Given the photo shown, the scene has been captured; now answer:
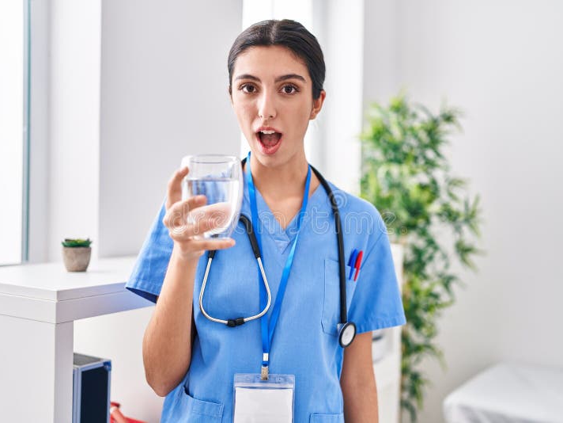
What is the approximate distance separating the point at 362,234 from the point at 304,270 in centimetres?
16

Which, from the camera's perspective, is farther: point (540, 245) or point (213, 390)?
point (540, 245)

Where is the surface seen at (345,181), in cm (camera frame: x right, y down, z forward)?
(33, -16, 288)

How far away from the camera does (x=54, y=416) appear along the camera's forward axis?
952 mm

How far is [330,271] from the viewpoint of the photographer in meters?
1.01

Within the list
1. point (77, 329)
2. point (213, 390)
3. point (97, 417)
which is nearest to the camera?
point (213, 390)

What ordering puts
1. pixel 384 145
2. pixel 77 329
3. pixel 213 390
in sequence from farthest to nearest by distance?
1. pixel 384 145
2. pixel 77 329
3. pixel 213 390

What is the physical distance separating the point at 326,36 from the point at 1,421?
94.4 inches

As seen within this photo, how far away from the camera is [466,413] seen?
2.10m

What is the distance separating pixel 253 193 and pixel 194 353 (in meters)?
0.31

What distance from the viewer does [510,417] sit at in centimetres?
199

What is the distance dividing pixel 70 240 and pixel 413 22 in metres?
2.41

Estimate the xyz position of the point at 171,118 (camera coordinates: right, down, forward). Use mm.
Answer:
(-335, -284, 1687)

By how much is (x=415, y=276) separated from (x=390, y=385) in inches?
20.4

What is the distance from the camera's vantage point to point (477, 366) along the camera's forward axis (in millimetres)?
2830

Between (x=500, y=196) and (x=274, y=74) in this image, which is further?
(x=500, y=196)

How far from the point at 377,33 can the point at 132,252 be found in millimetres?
1926

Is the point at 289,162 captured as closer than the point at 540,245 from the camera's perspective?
Yes

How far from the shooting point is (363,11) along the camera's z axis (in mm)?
2767

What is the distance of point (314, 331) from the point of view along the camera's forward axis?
96cm

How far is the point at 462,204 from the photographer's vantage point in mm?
2790

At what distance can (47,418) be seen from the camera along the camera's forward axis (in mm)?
958

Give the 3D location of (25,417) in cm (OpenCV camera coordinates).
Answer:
(-46, 37, 98)
